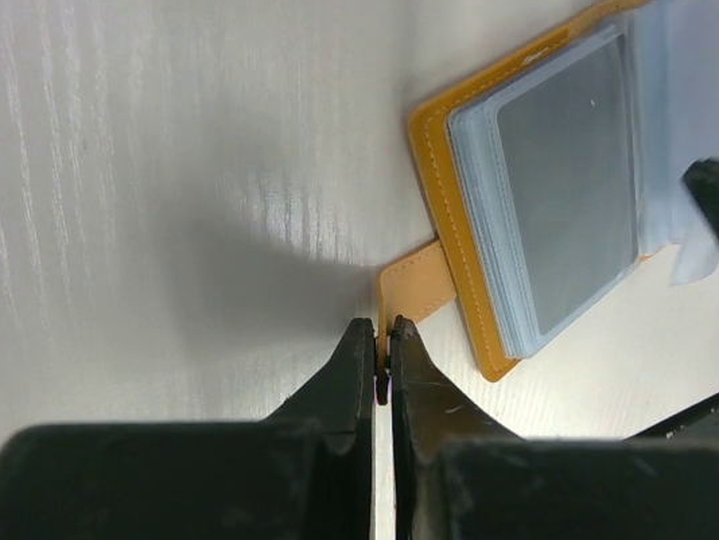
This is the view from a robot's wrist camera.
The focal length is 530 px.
pixel (710, 373) z distance from camera (cm) ... 29.0
depth reading for pixel (272, 392) (cm) ... 14.4
direct distance pixel (715, 96)–pixel (434, 86) (cm) ... 10.6
camera proximity pixel (637, 387) vs pixel (434, 86) ... pixel (434, 86)
